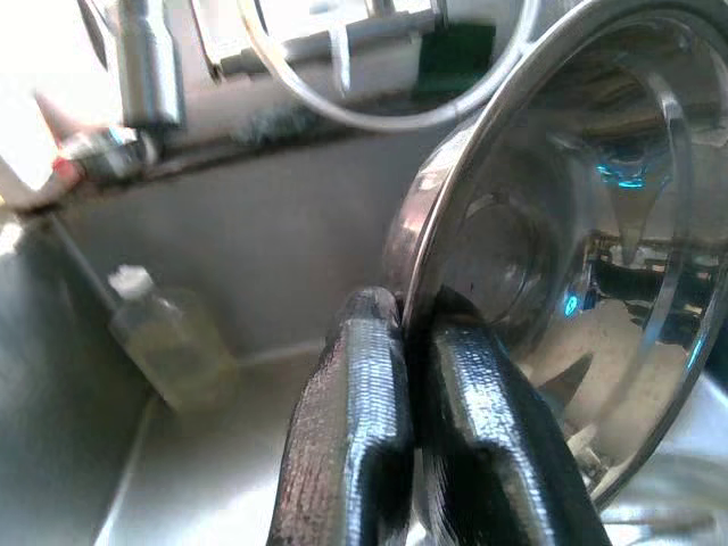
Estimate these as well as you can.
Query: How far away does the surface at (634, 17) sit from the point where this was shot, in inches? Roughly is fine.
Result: approximately 4 in
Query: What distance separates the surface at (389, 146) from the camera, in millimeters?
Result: approximately 382 mm
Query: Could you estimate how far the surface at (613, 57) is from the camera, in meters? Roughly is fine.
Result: approximately 0.12 m
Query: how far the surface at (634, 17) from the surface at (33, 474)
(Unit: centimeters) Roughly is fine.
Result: approximately 41 cm
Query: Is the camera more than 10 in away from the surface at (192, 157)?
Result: yes
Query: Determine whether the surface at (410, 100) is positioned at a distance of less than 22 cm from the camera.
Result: no
